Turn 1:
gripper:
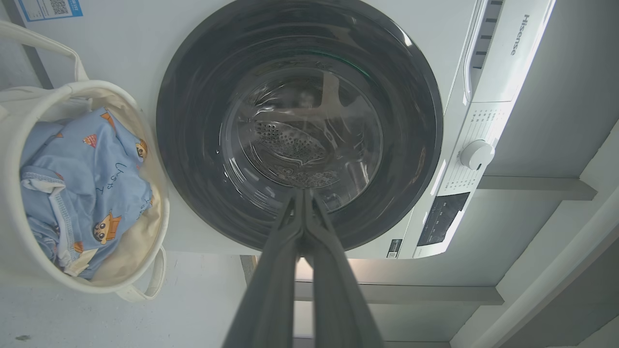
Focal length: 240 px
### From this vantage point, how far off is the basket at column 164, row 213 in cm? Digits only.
47.6

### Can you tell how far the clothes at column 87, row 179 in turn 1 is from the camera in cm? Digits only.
33.9

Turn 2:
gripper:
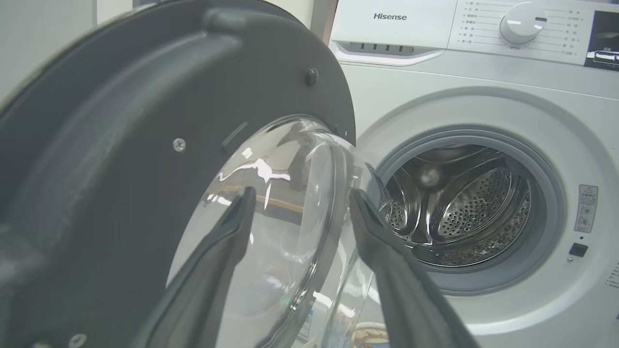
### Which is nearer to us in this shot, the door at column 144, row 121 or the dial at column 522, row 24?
door

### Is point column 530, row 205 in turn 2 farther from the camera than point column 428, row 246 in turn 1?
Nope.

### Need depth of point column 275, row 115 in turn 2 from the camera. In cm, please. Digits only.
17.7

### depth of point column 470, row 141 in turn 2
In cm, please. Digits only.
40.9

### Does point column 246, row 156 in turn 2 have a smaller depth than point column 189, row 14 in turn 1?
Yep.

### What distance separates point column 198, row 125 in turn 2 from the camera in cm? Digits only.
12.5

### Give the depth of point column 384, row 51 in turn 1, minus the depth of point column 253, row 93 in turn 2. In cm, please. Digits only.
19.6

